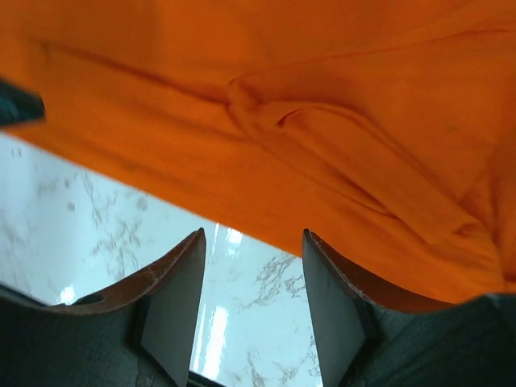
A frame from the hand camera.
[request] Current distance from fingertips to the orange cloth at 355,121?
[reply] about 5 inches
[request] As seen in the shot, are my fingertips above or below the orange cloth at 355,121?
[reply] below
